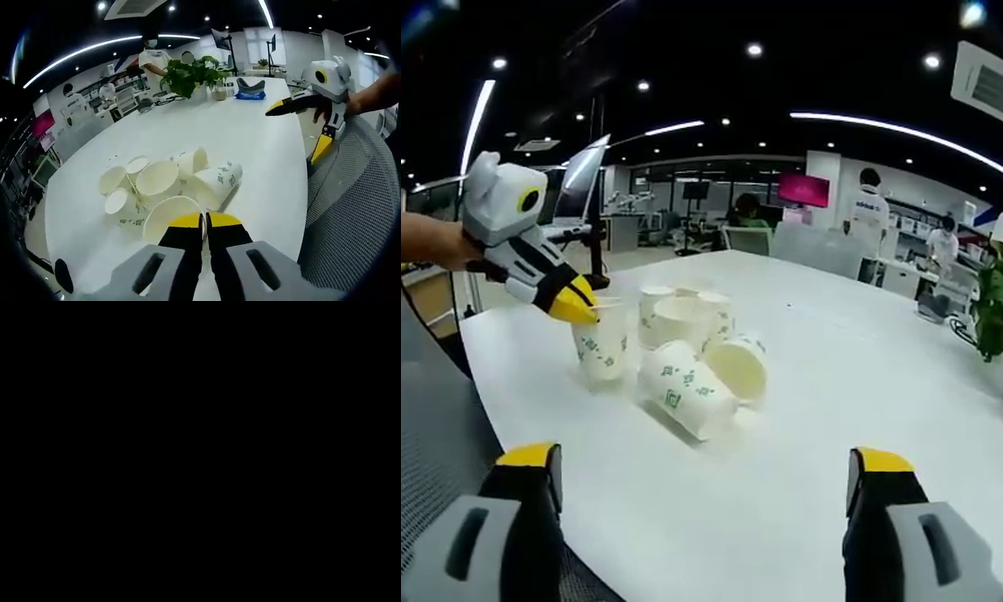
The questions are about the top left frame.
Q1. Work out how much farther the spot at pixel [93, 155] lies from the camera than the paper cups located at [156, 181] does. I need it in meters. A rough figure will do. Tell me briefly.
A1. The spot at pixel [93, 155] sits 0.32 meters further back.

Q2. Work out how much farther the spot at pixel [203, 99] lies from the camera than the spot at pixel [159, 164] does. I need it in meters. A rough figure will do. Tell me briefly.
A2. The spot at pixel [203, 99] sits 0.57 meters further back.

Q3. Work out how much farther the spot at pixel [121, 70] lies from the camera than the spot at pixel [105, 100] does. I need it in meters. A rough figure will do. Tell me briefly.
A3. The spot at pixel [121, 70] sits 1.25 meters further back.

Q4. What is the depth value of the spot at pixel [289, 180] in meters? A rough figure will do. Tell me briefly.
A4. It's roughly 0.23 meters from the lens.

